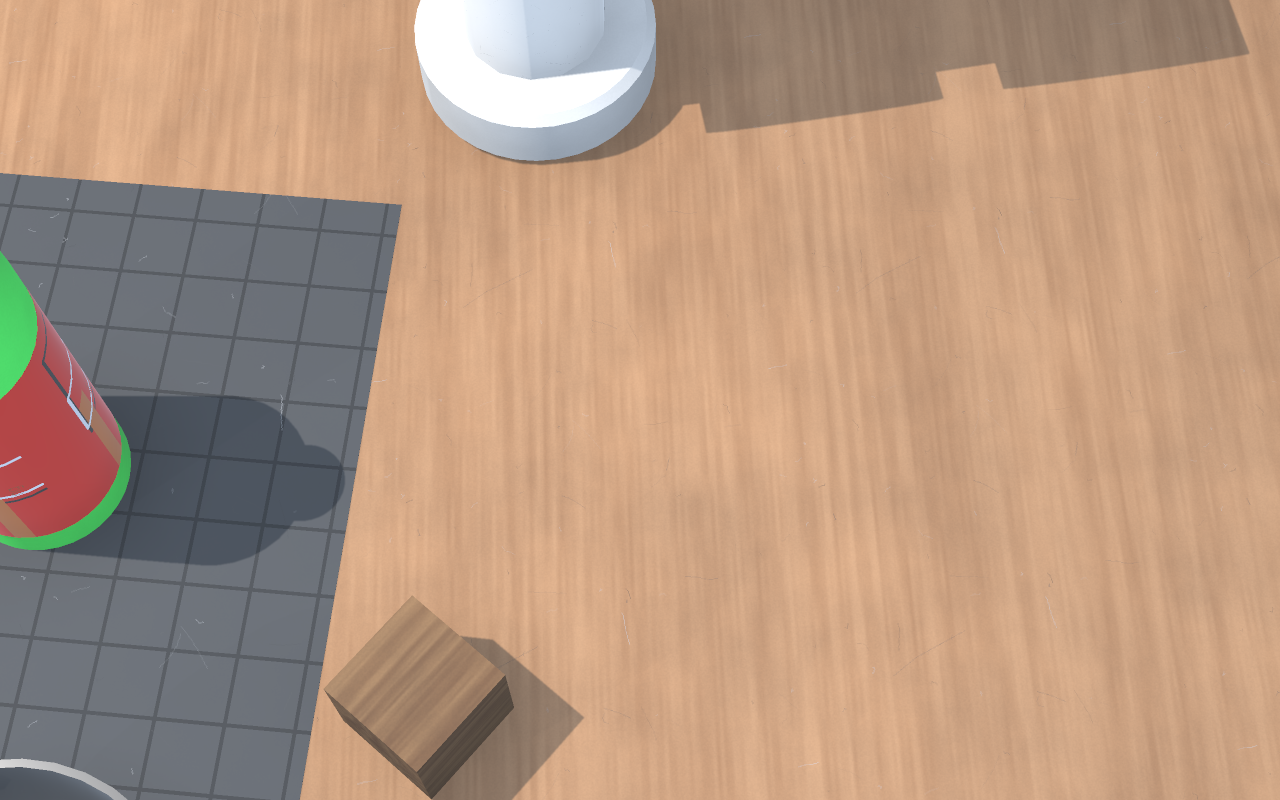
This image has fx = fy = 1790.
Q1. What's the distance between point [56, 306] and the block at [421, 696] (meters)? Tell me briefly.
A1. From point [56, 306] to the block at [421, 696] it is 0.261 metres.

Q2. Distance of the block at [421, 696] from camera < 1.6 metres? Write 1 for yes and 0 for no.
A2. 1

Q3. What's the z-distance of point [426, 278] from the camera (meters)? Tell me briefly.
A3. The camera is separated from point [426, 278] by 0.789 metres.

Q4. What is the distance between the camera and point [542, 155] (meters)? Tell me briefly.
A4. In this image, the depth of point [542, 155] is roughly 0.805 metres.

Q5. What's the range from the camera to point [81, 449] (meters)? Tell me briefly.
A5. Along the camera's viewing axis, point [81, 449] is 0.696 metres out.

Q6. How far from the camera would you say point [186, 654] is (meters)? Tell me briefly.
A6. The camera is separated from point [186, 654] by 0.719 metres.

